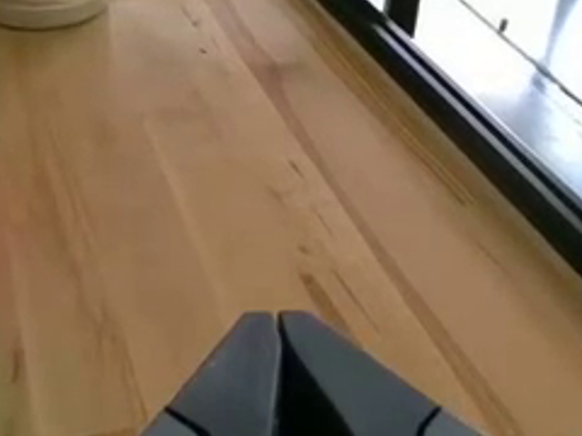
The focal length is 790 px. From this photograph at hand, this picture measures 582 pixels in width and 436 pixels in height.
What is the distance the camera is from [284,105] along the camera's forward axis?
20.20 inches

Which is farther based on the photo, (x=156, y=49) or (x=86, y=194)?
(x=156, y=49)

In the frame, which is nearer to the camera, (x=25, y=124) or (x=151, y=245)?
(x=151, y=245)

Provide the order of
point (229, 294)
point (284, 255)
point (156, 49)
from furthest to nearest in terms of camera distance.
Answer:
1. point (156, 49)
2. point (284, 255)
3. point (229, 294)

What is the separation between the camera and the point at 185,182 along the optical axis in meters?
0.434

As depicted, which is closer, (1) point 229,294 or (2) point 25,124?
(1) point 229,294

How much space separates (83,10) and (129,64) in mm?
73

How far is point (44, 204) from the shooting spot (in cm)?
40.4

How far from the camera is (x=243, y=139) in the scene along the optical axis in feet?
1.563

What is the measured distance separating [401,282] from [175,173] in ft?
0.459

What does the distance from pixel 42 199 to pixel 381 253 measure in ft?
0.591

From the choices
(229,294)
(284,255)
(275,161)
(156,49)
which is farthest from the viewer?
(156,49)

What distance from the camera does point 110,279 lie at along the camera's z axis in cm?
36.6

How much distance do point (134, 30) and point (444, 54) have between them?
2080mm

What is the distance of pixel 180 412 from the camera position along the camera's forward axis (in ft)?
0.239

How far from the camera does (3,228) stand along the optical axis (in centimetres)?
38.4

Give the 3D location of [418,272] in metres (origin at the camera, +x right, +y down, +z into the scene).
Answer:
(0.062, 0.027, 0.397)

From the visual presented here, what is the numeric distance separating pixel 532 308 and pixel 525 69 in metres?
2.267

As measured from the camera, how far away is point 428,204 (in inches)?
17.43

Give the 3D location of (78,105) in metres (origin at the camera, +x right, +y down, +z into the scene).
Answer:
(-0.135, -0.072, 0.486)

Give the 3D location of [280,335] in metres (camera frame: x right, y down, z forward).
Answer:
(-0.002, 0.014, 0.095)

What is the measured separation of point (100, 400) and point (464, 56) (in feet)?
7.800

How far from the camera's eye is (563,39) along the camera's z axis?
2724 millimetres
